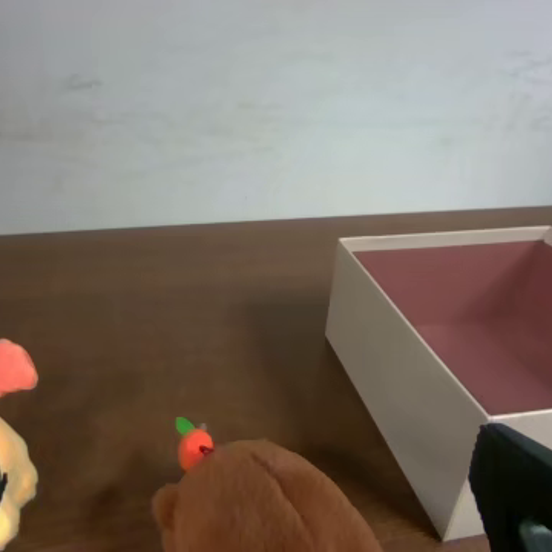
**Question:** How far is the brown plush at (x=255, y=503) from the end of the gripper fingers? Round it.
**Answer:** Distance is 4 in.

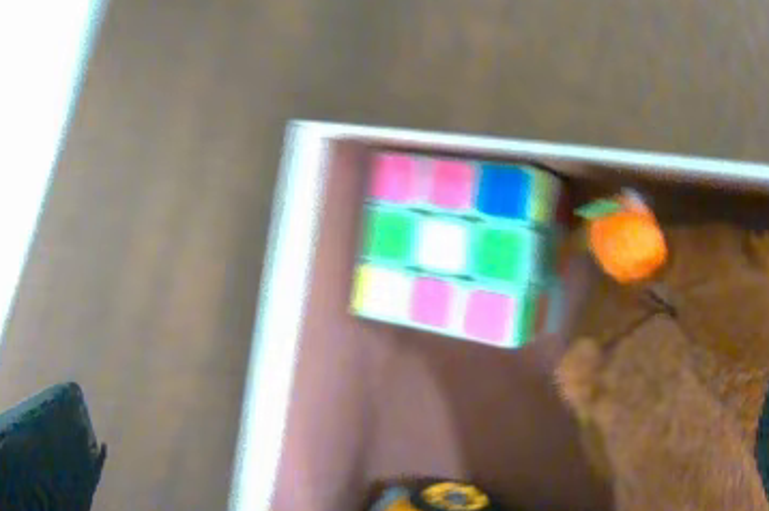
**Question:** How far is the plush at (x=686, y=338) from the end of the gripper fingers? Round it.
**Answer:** Distance is 4 in.

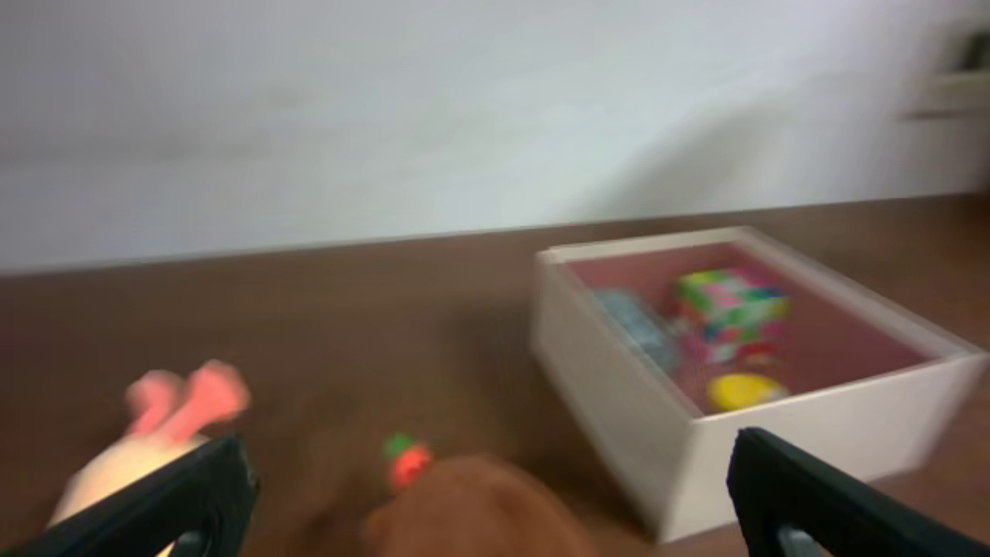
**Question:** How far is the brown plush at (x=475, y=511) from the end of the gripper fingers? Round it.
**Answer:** Distance is 4 in.

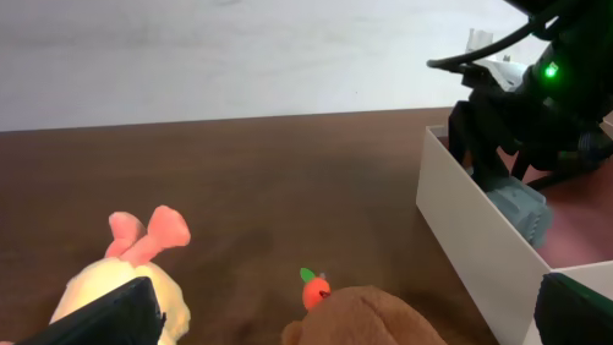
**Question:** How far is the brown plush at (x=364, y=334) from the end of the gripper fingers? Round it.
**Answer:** Distance is 4 in.

